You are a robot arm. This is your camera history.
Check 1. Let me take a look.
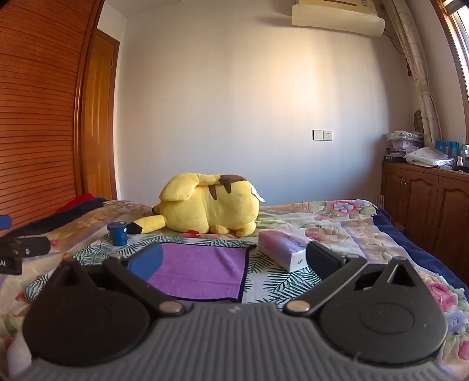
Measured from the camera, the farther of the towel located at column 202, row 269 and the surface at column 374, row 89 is the surface at column 374, row 89.
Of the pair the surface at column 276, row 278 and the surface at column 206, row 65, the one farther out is the surface at column 206, row 65.
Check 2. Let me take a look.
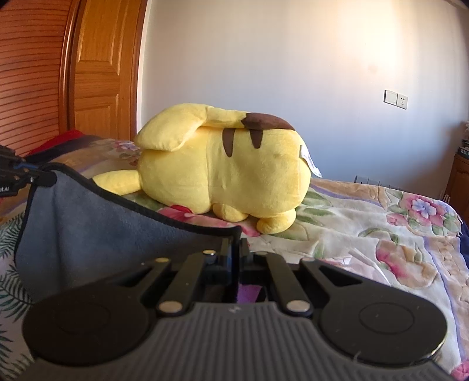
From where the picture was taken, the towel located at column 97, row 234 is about 17cm away.
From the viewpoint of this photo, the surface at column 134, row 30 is 123cm away.
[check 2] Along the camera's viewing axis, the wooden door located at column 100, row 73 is 112cm out.
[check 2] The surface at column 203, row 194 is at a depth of 42cm.
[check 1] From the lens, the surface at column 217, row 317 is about 5cm away.
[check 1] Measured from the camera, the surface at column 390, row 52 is 133cm away.
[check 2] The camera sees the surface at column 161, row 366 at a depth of 3cm.
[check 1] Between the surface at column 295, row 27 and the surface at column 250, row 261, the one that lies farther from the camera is the surface at column 295, row 27.
